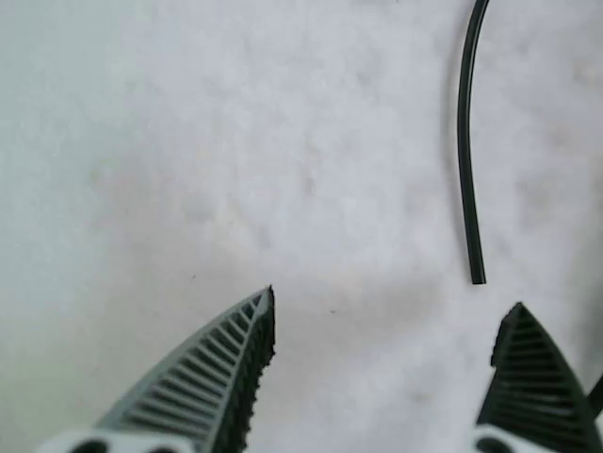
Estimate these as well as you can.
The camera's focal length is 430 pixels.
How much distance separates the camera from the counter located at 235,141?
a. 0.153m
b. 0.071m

a. 0.153m

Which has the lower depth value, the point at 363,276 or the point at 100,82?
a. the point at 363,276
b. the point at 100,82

a. the point at 363,276

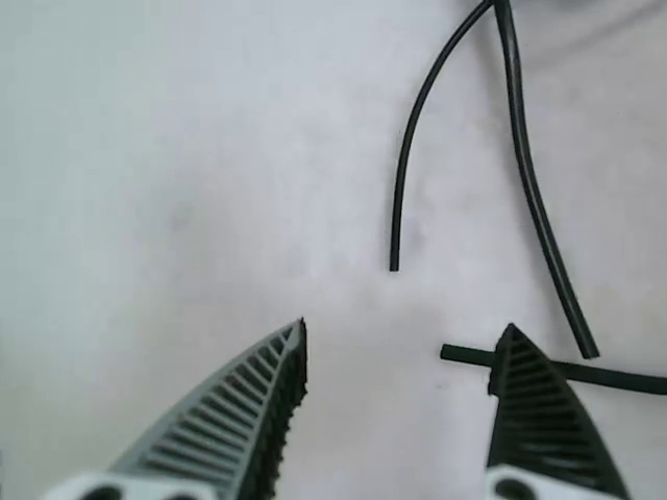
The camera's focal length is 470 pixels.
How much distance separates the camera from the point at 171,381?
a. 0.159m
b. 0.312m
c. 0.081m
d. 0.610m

a. 0.159m

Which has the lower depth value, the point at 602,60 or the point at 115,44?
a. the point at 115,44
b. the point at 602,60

b. the point at 602,60

